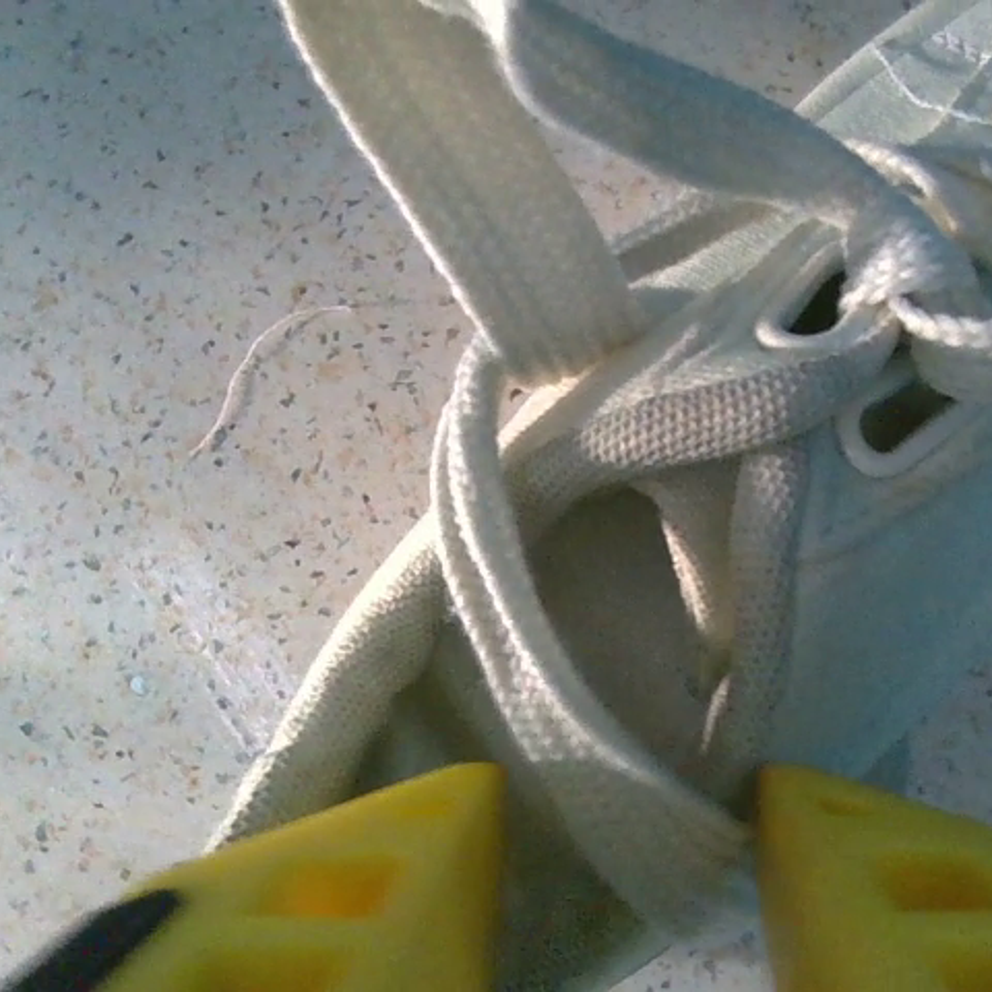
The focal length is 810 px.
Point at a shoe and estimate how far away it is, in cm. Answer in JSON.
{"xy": [945, 335], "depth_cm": 8.0}
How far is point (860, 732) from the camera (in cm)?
10.2
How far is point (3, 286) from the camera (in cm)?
19.4
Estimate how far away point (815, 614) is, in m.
0.091
